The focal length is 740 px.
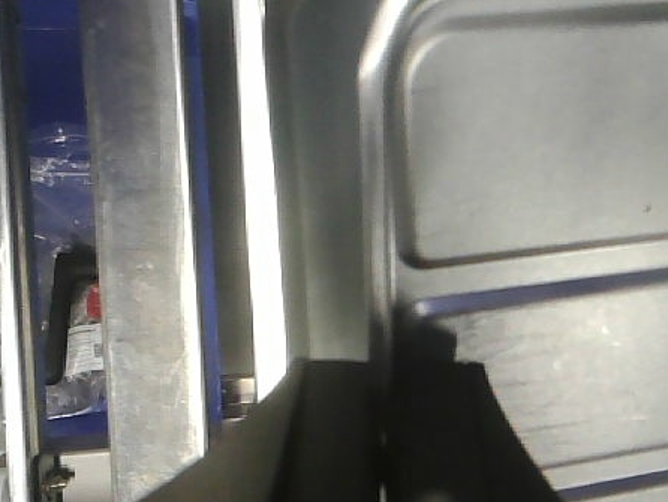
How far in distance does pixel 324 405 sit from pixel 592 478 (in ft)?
0.237

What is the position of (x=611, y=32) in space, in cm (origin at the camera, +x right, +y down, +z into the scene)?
(5.0, -3.9, 13.1)

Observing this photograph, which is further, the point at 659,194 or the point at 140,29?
the point at 140,29

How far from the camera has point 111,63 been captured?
0.274 m

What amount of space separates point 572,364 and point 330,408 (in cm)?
6.1

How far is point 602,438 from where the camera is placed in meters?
0.145

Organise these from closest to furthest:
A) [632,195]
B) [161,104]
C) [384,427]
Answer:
[384,427] → [632,195] → [161,104]

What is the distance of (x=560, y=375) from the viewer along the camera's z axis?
5.56 inches

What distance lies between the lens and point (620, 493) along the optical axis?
0.484 ft

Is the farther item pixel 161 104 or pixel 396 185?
pixel 161 104

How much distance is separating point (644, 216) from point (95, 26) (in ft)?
0.692

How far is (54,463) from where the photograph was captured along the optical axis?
314 mm

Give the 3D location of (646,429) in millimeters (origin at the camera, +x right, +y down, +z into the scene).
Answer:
(63, 36, 146)

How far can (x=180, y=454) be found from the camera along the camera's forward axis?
0.267m

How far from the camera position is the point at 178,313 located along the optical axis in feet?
0.890

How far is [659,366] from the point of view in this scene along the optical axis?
0.471ft

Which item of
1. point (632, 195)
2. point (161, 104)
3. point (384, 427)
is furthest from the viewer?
point (161, 104)

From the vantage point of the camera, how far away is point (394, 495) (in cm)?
8.4

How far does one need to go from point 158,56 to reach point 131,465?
14.8cm

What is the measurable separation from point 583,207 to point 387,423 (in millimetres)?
63

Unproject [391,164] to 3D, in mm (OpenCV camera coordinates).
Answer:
(10, -15, 128)

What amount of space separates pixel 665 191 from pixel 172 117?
0.186m
